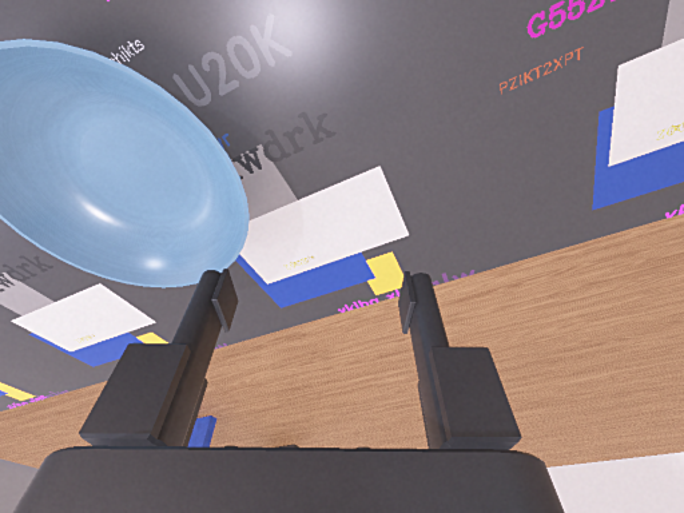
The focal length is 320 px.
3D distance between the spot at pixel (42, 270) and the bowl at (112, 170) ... 168 millimetres
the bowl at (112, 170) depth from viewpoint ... 242 millimetres
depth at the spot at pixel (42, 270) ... 321 millimetres
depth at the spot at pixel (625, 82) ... 205 millimetres
